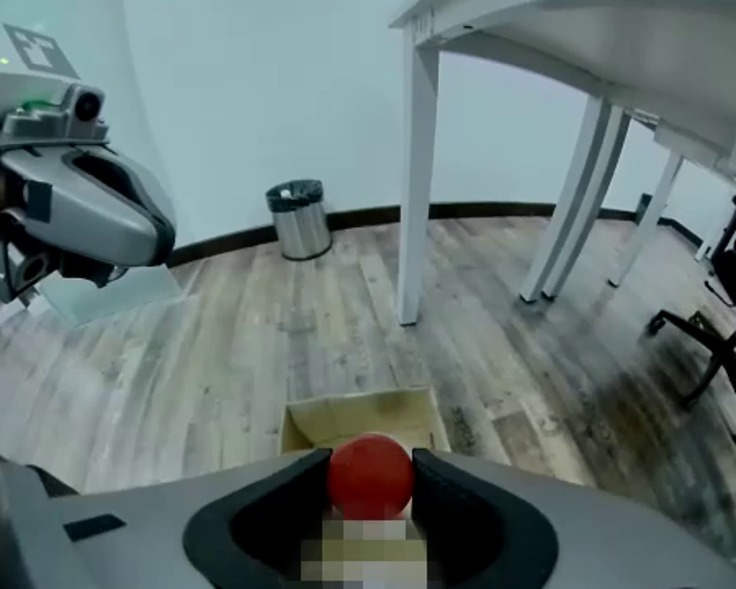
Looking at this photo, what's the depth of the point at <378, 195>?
Around 1.224 meters

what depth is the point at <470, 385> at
Around 0.596 meters

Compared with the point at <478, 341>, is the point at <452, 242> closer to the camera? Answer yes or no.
No

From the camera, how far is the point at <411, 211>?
Around 0.529 meters

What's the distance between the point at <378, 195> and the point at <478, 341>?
Around 0.873 meters

